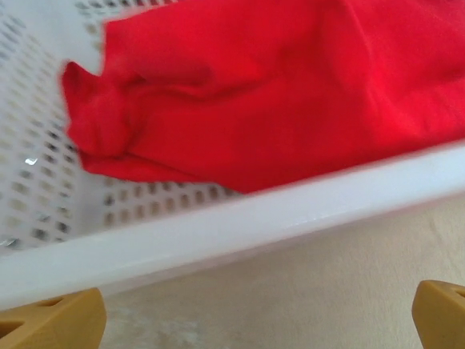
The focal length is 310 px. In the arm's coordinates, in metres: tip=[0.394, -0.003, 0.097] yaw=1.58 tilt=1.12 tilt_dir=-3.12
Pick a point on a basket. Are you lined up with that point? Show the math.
Basket: pixel (78, 230)
Going straight down, the gripper lands at: (260, 348)
Offset right in the image ≈ -0.116 m
Offset up in the image ≈ 0.067 m
Image right, in the arm's axes = (cos(yaw), sin(yaw)) = (cos(1.58), sin(1.58)) = (-0.009, 1.000)
Image up, in the arm's axes = (-sin(yaw), cos(yaw)) = (-1.000, -0.009)
Move = offset right × image right + offset up × image up = -0.116 × (-0.009, 1.000) + 0.067 × (-1.000, -0.009) = (-0.066, -0.117) m
Target = tip + move = (0.394, -0.003) + (-0.066, -0.117) = (0.328, -0.120) m
Distance to move = √((-0.066)² + (-0.117)²) = 0.134 m
Lined up (within 0.02 m)? 0.134 ≥ 0.02, so no
